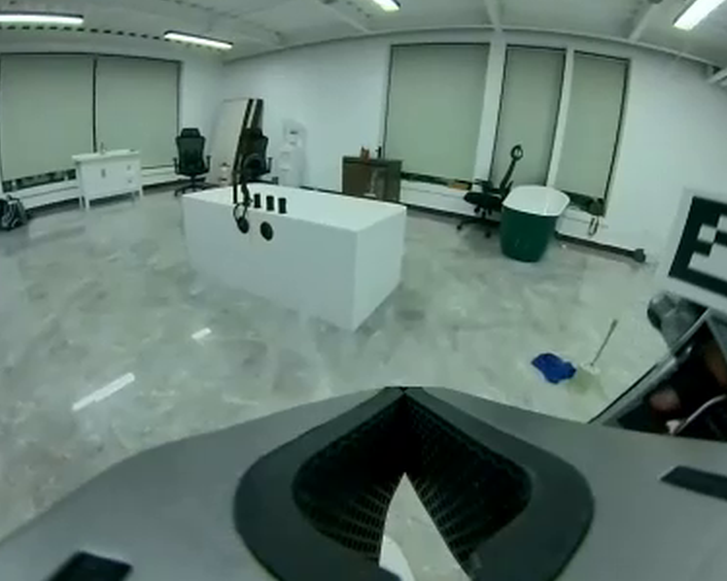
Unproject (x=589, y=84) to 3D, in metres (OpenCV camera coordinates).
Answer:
(2.864, -2.568, 2.514)

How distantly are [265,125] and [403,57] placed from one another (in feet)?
10.265

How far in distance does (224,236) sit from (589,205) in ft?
13.755

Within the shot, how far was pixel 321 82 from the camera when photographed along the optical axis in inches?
171.31

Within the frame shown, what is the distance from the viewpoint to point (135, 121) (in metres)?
4.397

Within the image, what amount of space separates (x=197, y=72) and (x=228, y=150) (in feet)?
6.740

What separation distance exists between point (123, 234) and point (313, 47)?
4314mm

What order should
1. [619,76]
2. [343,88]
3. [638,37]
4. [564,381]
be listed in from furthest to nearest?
[343,88] → [619,76] → [638,37] → [564,381]

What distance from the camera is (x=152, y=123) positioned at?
4.698 meters

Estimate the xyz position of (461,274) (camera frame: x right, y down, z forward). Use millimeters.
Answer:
(801, -117, 2314)

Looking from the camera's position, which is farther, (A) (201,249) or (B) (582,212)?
(B) (582,212)

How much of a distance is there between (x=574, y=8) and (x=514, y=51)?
39.86 inches

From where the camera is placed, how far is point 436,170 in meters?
4.067

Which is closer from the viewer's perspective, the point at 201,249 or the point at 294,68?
the point at 201,249

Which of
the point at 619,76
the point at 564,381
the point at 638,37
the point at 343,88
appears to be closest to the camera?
the point at 564,381

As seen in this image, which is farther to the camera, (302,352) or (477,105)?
(477,105)

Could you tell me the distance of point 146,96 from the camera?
14.265 ft

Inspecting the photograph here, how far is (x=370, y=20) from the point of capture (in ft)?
10.749

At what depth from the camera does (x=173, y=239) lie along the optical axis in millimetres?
2724

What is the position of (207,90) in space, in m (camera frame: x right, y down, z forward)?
(-3.573, -4.242, 5.217)

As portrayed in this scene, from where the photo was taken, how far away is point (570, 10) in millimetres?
1942

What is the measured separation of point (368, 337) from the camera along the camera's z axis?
156.1cm

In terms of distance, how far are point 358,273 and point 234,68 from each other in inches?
265.07
